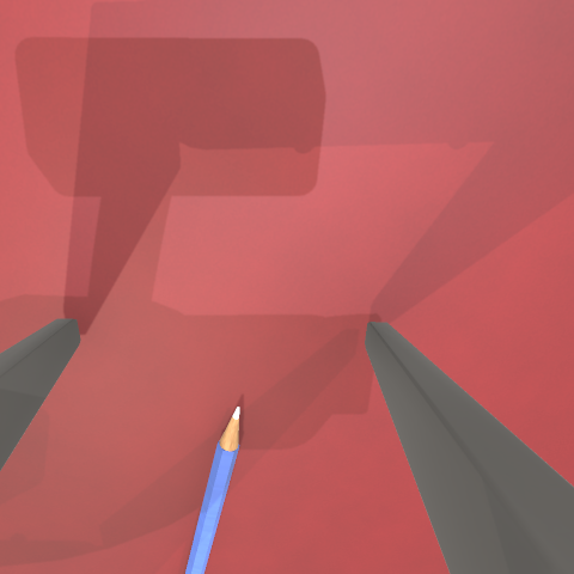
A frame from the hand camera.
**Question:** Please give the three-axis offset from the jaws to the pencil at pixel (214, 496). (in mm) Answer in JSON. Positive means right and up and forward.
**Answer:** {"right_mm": -4, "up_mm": -65, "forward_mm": -3}

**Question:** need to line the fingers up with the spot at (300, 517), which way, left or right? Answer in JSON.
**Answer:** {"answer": "right"}

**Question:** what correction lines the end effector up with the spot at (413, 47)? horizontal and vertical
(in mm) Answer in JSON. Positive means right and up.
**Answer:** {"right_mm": 46, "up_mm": 73}

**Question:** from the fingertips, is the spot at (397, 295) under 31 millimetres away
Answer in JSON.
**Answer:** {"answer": false}

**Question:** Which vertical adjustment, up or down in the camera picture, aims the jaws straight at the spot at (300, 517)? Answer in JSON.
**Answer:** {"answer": "down"}

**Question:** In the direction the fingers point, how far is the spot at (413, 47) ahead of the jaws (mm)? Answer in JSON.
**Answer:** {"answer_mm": 5}

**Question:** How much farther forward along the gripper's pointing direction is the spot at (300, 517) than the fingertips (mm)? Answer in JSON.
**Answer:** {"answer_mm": 5}

